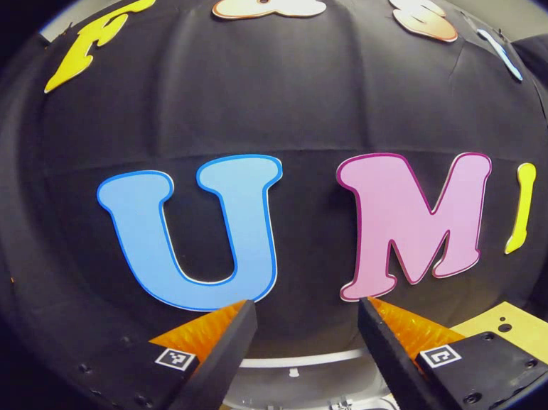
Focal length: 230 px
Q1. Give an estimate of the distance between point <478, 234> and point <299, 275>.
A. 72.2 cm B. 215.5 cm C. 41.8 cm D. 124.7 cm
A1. C

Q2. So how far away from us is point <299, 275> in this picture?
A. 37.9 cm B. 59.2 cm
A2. A

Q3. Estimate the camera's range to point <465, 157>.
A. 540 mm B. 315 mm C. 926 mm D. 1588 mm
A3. B

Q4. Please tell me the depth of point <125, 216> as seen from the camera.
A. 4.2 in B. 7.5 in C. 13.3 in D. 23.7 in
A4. C

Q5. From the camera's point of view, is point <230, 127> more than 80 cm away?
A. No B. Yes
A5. A

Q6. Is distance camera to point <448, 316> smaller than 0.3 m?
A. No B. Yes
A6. A

